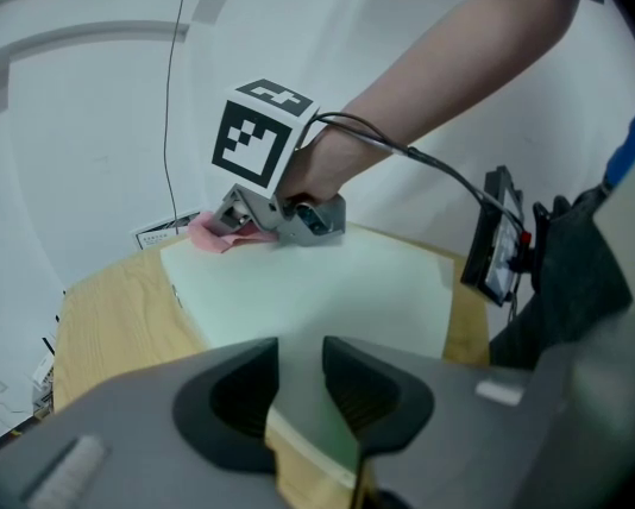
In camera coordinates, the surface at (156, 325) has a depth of 16.1 centimetres.
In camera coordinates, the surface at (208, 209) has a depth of 69.6 centimetres.
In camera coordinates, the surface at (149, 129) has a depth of 38.6 centimetres.
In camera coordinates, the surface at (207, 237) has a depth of 20.5 centimetres.
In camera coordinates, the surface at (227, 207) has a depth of 16.6 centimetres.
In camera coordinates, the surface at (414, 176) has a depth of 32.3 centimetres.
